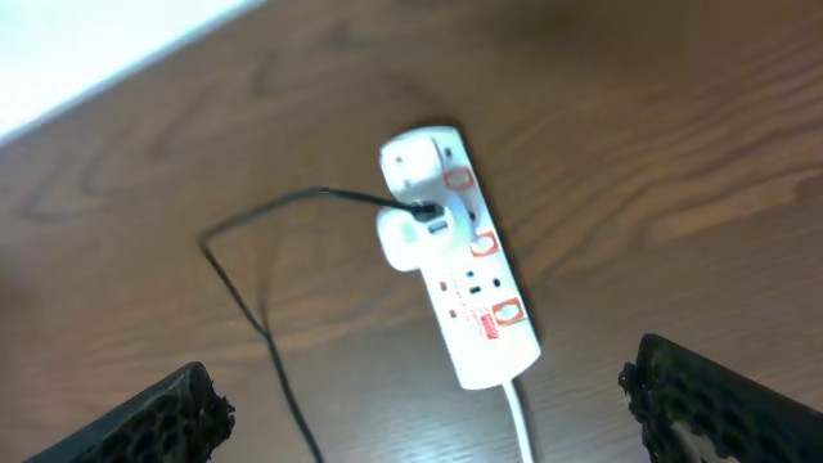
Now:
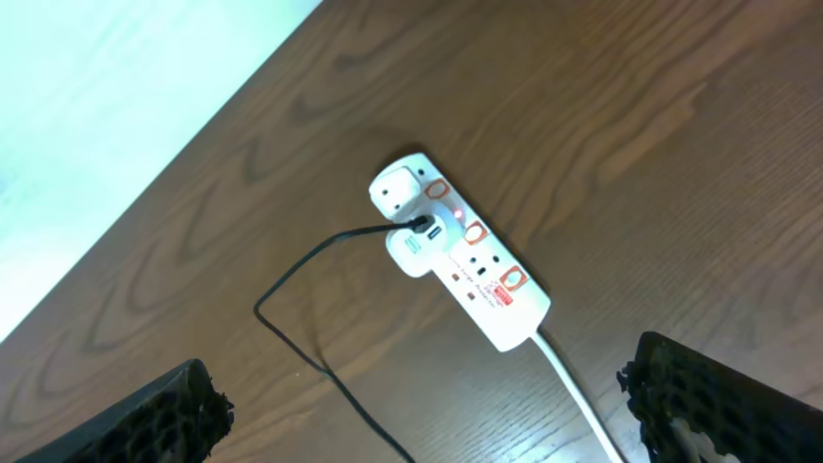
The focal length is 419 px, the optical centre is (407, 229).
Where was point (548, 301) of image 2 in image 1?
[537, 352]
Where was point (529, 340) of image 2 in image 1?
[499, 386]
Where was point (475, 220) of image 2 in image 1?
[489, 230]
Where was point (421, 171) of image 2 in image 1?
[448, 151]
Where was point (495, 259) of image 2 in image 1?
[496, 282]
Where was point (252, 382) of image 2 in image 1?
[183, 314]
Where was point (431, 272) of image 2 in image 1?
[418, 270]
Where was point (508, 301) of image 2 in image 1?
[492, 335]
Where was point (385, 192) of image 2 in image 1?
[398, 160]
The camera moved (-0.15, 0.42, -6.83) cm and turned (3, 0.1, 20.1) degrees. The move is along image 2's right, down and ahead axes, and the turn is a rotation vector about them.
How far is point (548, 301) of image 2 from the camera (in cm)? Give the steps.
Same point in image 1: (537, 352)
Lens distortion: small
Corrected for the turn = (537, 352) rotated by (-3, -0.1, -20.1) degrees = (577, 323)
Disparity in x = 577 - 548 = 29 px
Pixels from centre = 577 - 407 = 170 px
Depth = (focal length * move right - pixels from centre * move ahead) / disparity = (419 * (-0.15) - 170 * (-6.83)) / 29 = (-62.85 - (-1161.1)) / 29 = 1098.25 / 29 = 37.9 cm
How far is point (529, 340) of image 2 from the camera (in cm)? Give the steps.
Same point in image 1: (499, 386)
Lens distortion: small
Corrected for the turn = (499, 386) rotated by (-3, -0.1, -20.1) degrees = (553, 369)
Disparity in y = 369 - 340 = 29 px
Pixels from centre = 369 - 229 = 140 px
Depth = (focal length * move down - pixels from centre * move ahead) / disparity = (419 * 0.42 - 140 * (-6.83)) / 29 = (175.98 - (-956.2)) / 29 = 1132.18 / 29 = 39.0 cm
